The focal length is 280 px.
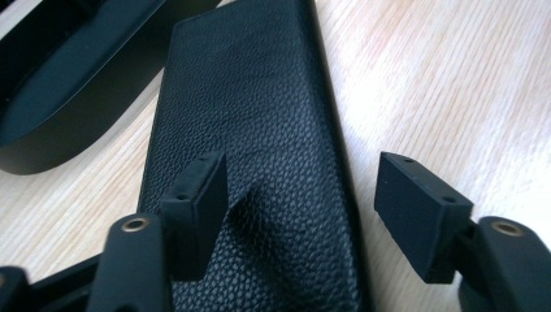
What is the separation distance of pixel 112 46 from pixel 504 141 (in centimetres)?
27.9

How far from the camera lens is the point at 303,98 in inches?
4.62

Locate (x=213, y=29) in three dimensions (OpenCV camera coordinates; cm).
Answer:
(-3.9, -8.0, 17.7)

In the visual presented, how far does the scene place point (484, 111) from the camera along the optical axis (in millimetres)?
116

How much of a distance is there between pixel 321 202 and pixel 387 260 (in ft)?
0.121

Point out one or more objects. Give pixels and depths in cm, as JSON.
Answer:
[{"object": "black oval tray", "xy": [59, 83], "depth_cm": 23.8}, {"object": "black leather-textured case", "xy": [260, 130], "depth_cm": 11.6}]

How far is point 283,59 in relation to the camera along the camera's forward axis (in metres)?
0.139

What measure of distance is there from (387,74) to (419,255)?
0.095m

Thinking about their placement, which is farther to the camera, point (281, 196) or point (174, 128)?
point (174, 128)

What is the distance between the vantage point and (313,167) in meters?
0.097

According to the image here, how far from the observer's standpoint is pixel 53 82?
242mm

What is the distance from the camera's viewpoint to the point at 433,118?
0.121m

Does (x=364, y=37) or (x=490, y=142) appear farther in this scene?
(x=364, y=37)

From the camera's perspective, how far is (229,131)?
0.124 m

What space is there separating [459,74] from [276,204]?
0.104 meters

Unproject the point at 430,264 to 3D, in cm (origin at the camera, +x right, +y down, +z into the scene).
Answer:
(3.8, 2.7, 6.9)

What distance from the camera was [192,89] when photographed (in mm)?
156

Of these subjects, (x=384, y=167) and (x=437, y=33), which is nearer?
(x=384, y=167)
